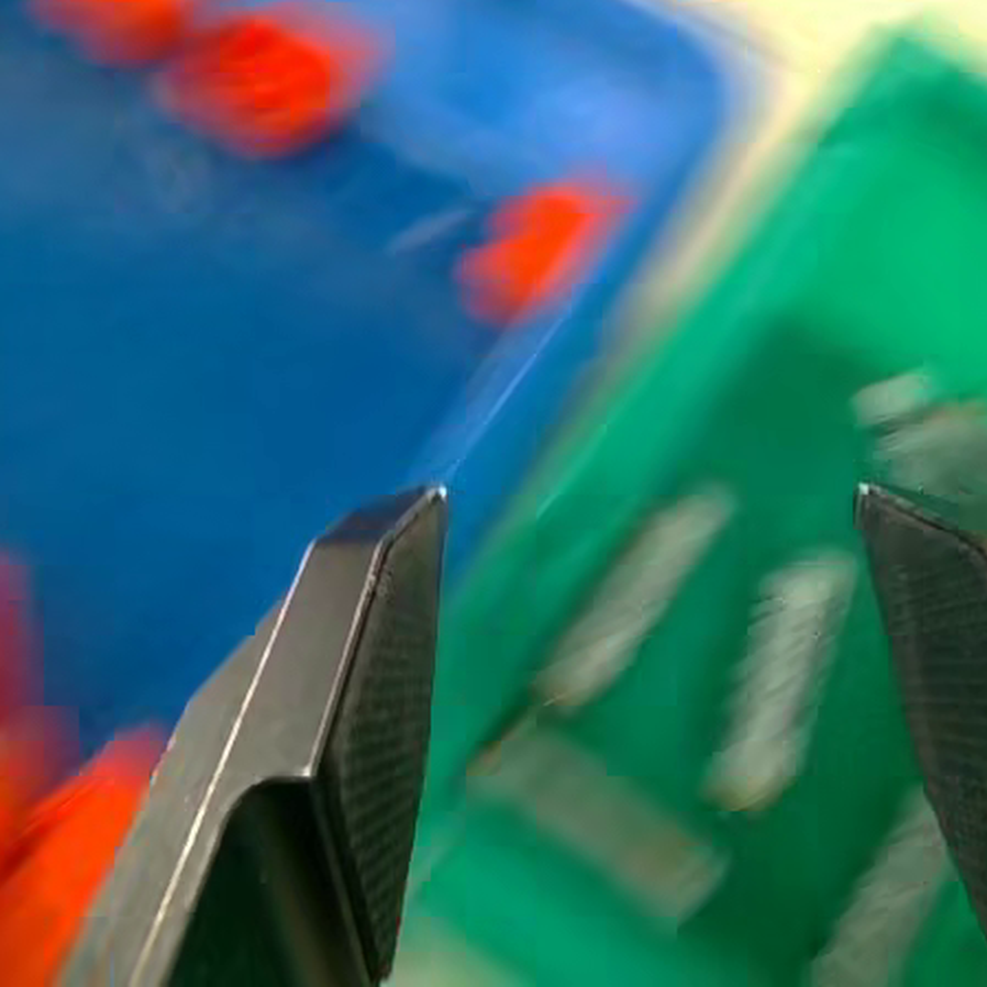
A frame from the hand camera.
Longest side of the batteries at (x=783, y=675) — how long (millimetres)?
56
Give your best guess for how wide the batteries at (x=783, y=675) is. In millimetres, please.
18
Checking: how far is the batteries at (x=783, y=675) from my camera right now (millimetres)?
178
